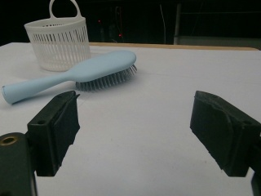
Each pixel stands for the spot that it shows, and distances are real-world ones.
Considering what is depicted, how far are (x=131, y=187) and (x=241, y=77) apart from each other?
25.3 centimetres

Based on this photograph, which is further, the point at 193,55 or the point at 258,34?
the point at 258,34

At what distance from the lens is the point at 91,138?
0.203 m

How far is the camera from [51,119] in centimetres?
6.9

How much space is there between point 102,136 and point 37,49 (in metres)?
0.270

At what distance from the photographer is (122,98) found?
27.0 cm

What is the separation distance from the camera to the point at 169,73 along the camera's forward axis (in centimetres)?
33.1

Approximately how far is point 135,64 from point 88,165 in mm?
248

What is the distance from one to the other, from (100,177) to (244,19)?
1.679 metres

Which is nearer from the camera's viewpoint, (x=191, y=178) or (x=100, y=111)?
(x=191, y=178)

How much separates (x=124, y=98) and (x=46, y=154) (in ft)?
0.671

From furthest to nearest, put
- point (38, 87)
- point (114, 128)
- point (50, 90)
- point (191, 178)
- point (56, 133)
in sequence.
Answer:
point (50, 90), point (38, 87), point (114, 128), point (191, 178), point (56, 133)

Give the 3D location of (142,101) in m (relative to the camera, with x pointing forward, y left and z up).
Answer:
(0.261, -0.017, -0.004)

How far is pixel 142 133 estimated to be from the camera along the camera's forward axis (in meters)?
0.205

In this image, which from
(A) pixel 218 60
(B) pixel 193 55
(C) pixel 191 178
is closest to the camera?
(C) pixel 191 178

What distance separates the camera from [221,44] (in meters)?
1.560

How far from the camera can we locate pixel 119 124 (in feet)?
0.725

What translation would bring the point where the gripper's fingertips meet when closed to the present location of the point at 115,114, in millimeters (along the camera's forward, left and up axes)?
(124, 23, -16)

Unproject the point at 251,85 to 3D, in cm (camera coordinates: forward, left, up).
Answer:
(27.4, -18.0, 1.8)

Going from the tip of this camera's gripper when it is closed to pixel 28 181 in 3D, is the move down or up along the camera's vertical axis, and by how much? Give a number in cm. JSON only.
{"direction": "down", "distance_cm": 1.6}

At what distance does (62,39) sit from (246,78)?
1.077 feet

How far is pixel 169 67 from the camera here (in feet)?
1.161

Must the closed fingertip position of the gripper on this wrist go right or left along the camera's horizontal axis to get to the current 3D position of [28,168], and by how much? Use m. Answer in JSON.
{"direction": "left", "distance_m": 0.033}

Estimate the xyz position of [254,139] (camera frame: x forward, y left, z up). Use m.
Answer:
(0.071, -0.048, -0.016)

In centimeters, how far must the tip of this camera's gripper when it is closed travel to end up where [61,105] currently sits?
4.7

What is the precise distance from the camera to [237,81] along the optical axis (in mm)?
287

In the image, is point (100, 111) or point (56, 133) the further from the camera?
point (100, 111)
